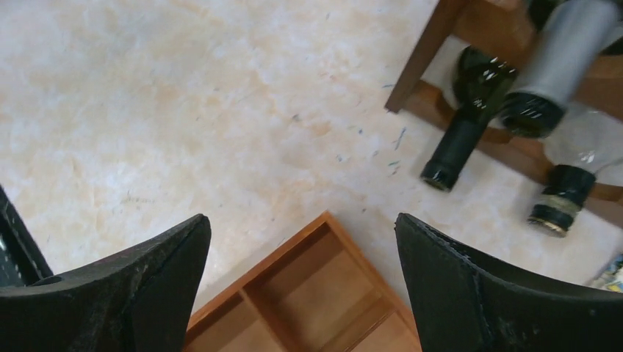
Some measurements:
Hooking the wine rack at <489, 22> and towing it rightward across the picture would take it which way, toward the centre or away from the centre? Format: JSON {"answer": "away from the centre"}
If the bottle at <580, 25> switched sides relative to the gripper, would it end up on the camera's right? Format: JSON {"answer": "no"}
